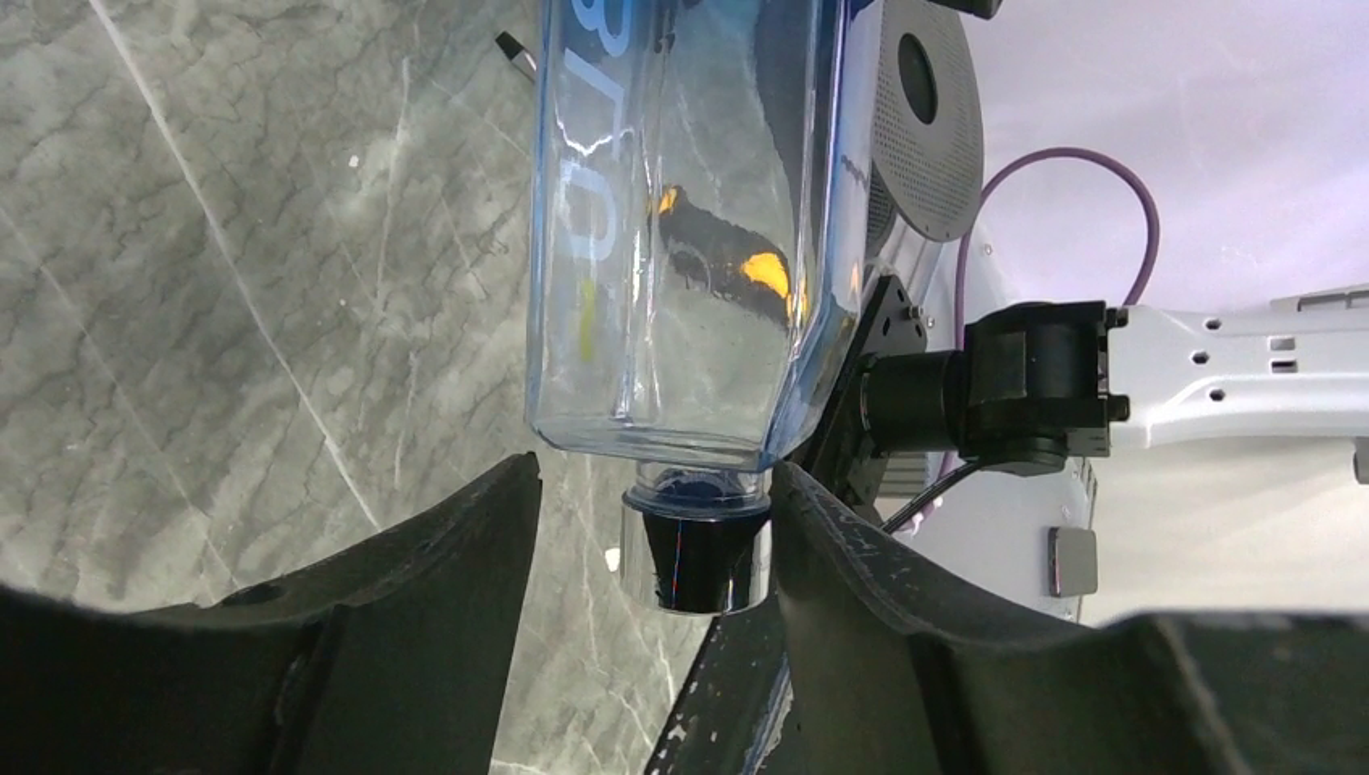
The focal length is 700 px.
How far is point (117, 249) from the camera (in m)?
0.184
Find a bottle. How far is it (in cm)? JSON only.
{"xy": [701, 176], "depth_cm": 11.9}
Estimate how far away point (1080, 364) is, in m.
0.350
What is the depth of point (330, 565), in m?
0.087
